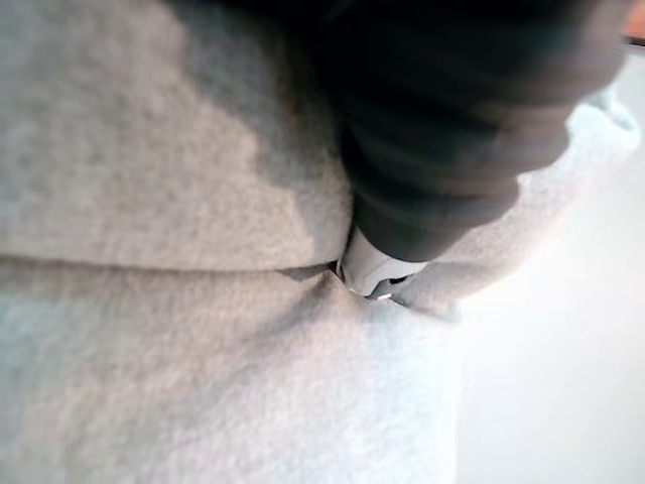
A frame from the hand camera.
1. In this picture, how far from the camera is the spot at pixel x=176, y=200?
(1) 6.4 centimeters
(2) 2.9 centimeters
(1) 6.4 centimeters
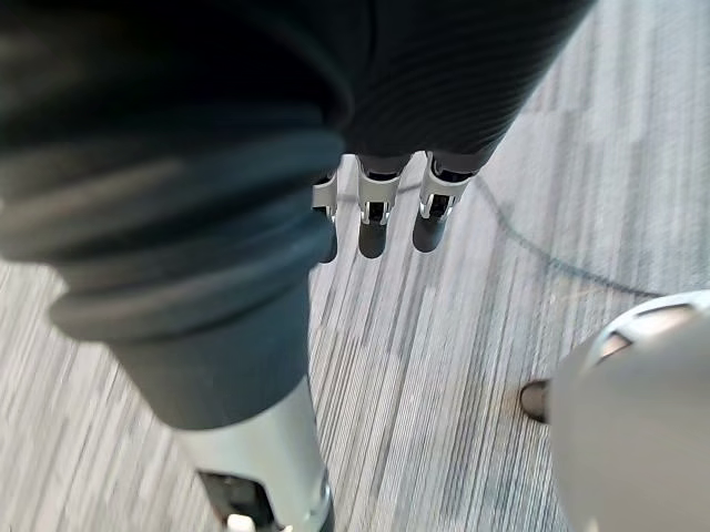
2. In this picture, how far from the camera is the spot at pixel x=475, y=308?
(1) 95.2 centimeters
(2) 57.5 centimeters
(2) 57.5 centimeters
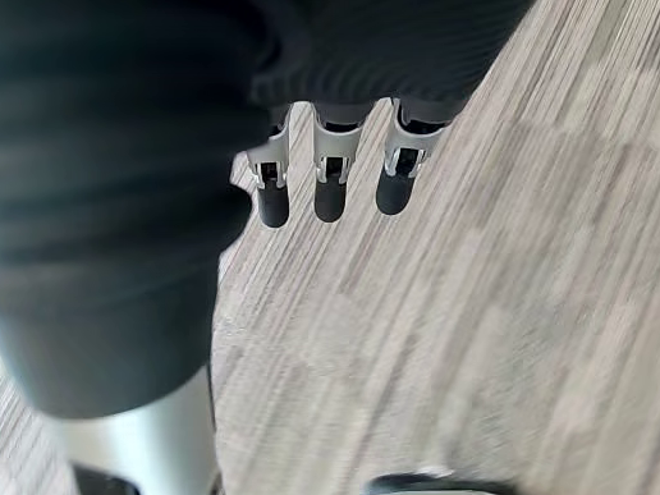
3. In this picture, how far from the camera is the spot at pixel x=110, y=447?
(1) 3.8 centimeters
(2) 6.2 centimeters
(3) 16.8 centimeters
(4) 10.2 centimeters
(2) 6.2 centimeters
